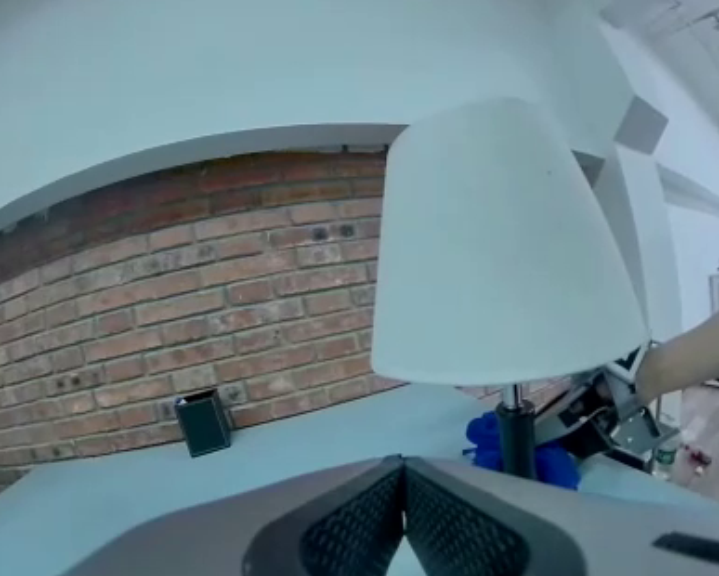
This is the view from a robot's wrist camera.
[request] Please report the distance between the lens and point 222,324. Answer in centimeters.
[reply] 66.9 centimeters
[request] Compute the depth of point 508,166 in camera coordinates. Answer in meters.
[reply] 0.142 meters
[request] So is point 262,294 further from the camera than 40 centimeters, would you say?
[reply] yep
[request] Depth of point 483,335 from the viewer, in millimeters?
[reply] 130 millimeters
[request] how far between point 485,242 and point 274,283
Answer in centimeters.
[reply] 63.1 centimeters
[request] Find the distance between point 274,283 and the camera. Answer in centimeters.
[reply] 70.4 centimeters
